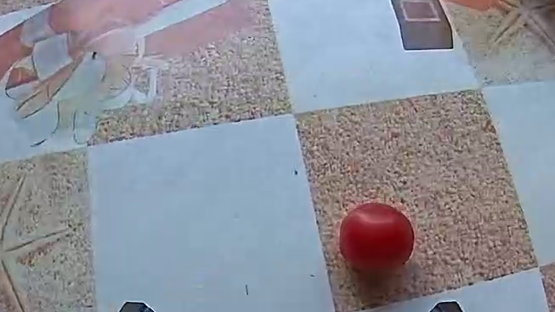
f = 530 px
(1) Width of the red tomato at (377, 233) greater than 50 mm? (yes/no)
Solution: No.
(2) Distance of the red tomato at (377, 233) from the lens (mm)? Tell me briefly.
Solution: The red tomato at (377, 233) lies at roughly 134 mm from the camera.
